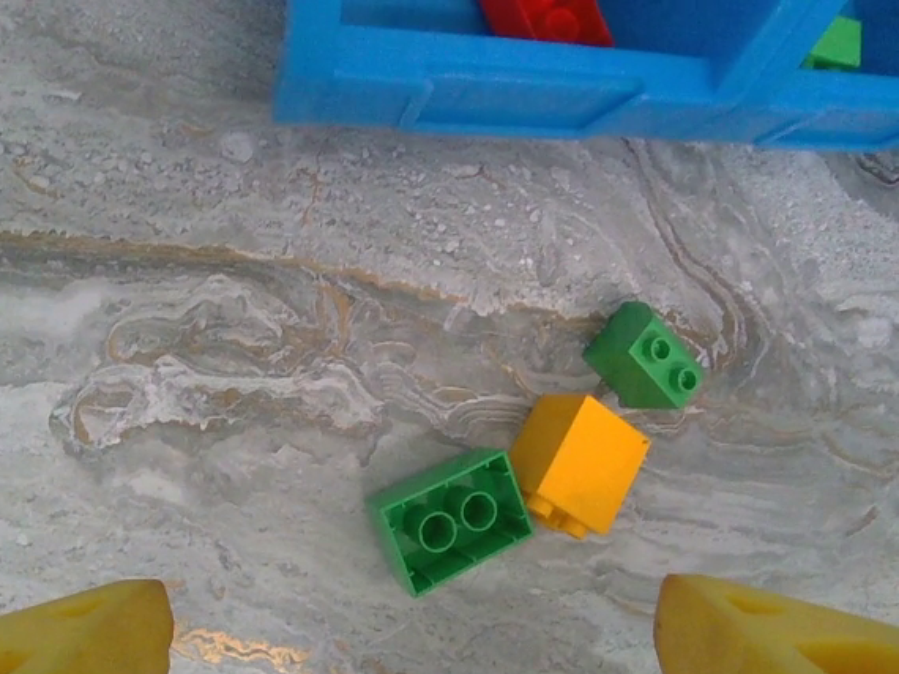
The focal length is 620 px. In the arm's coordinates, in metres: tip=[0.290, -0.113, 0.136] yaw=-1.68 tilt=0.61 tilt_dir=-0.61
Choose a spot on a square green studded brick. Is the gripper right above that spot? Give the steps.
Square green studded brick: at (448, 523)
Spot straight below the gripper: (294, 511)
Offset right in the image ≈ 0.048 m
Offset up in the image ≈ -0.004 m
Image right, in the arm's axes = (cos(yaw), sin(yaw)) = (cos(-1.68), sin(-1.68)) = (-0.109, -0.994)
Image up, in the arm's axes = (-sin(yaw), cos(yaw)) = (0.994, -0.109)
Move = offset right × image right + offset up × image up = 0.048 × (-0.109, -0.994) + (-0.004) × (0.994, -0.109) = (-0.009, -0.047) m
Goal = tip + move = (0.290, -0.113) + (-0.009, -0.047) = (0.281, -0.160) m
Distance to move = √((-0.009)² + (-0.047)²) = 0.048 m
Lined up (within 0.02 m)? 0.048 ≥ 0.02, so no
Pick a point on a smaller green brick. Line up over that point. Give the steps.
Smaller green brick: at (645, 355)
Spot straight below the gripper: (294, 511)
Offset right in the image ≈ 0.120 m
Offset up in the image ≈ 0.053 m
Image right, in the arm's axes = (cos(yaw), sin(yaw)) = (cos(-1.68), sin(-1.68)) = (-0.109, -0.994)
Image up, in the arm's axes = (-sin(yaw), cos(yaw)) = (0.994, -0.109)
Move = offset right × image right + offset up × image up = 0.120 × (-0.109, -0.994) + 0.053 × (0.994, -0.109) = (0.040, -0.125) m
Goal = tip + move = (0.290, -0.113) + (0.040, -0.125) = (0.330, -0.238) m
Distance to move = √(0.040² + (-0.125)²) = 0.131 m
Lined up before the move (within 0.02 m)? 0.131 ≥ 0.02, so no
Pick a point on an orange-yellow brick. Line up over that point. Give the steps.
Orange-yellow brick: at (581, 463)
Spot straight below the gripper: (294, 511)
Offset right in the image ≈ 0.092 m
Offset up in the image ≈ 0.016 m
Image right, in the arm's axes = (cos(yaw), sin(yaw)) = (cos(-1.68), sin(-1.68)) = (-0.109, -0.994)
Image up, in the arm's axes = (-sin(yaw), cos(yaw)) = (0.994, -0.109)
Move = offset right × image right + offset up × image up = 0.092 × (-0.109, -0.994) + 0.016 × (0.994, -0.109) = (0.006, -0.093) m
Goal = tip + move = (0.290, -0.113) + (0.006, -0.093) = (0.296, -0.206) m
Distance to move = √(0.006² + (-0.093)²) = 0.093 m
Lined up before the move (within 0.02 m)? 0.093 ≥ 0.02, so no
